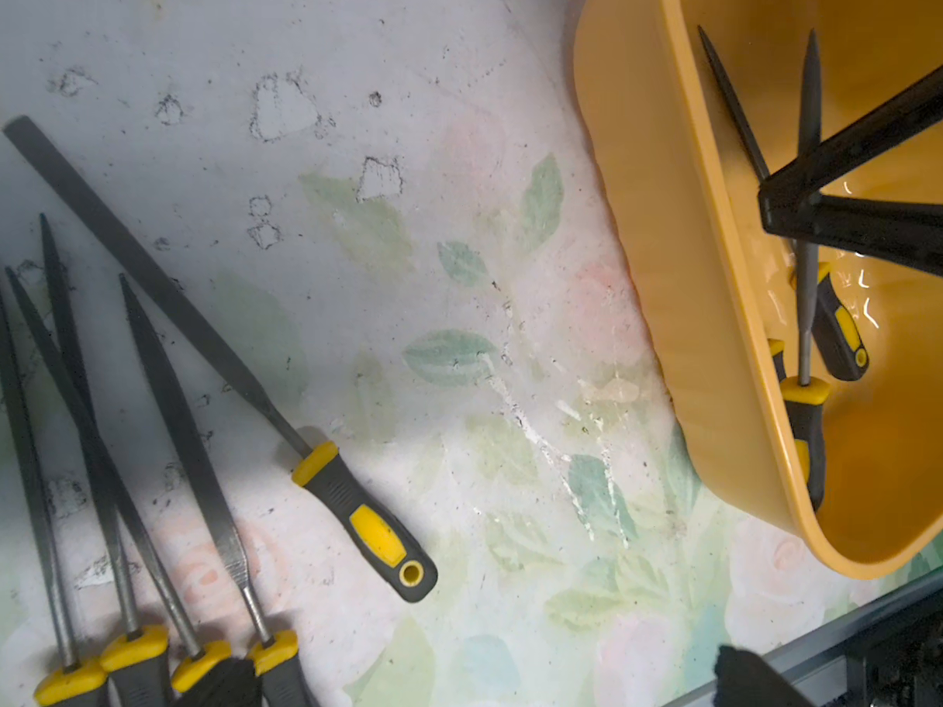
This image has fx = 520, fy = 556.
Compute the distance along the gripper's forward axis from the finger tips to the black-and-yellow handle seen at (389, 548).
Roughly 6.4cm.
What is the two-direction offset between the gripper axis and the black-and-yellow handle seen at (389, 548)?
Move the gripper 3.2cm to the left and 4.2cm down.
